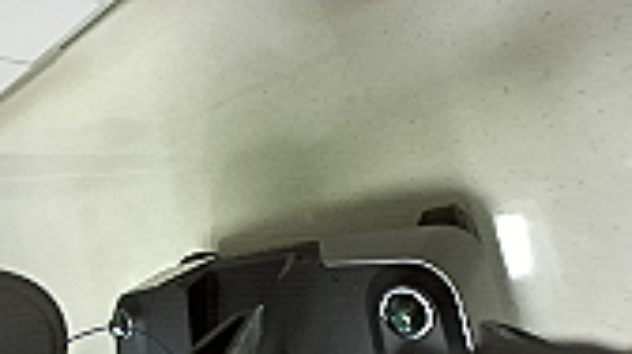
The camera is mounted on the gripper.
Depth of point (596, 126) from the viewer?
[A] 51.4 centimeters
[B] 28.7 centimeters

A

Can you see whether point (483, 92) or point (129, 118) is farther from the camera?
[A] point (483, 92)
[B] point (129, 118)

B

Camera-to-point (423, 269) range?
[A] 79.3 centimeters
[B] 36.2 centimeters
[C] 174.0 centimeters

B

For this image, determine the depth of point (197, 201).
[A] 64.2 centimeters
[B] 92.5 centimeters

B

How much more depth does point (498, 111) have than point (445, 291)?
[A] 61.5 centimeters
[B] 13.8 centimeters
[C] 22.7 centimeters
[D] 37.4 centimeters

C

